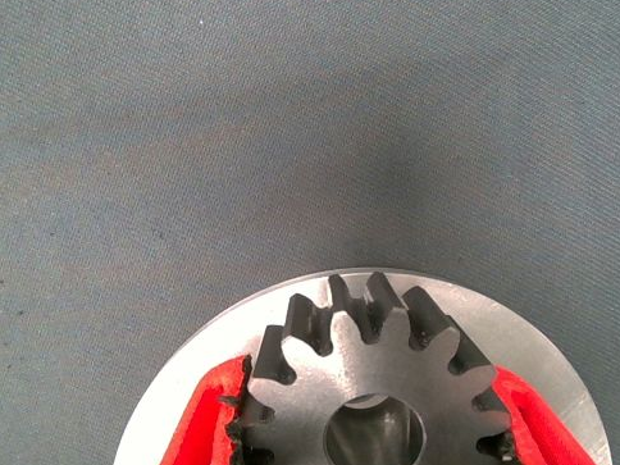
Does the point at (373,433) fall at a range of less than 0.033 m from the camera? no
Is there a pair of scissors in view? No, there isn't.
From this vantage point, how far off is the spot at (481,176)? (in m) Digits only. 0.135
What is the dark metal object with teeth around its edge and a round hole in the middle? It is a gear.
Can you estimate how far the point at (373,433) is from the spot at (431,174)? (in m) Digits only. 0.075
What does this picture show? A dark metal gear with a hole in its center sits between red gripper fingers above a round silver metal disc on a grey-blue woven surface.
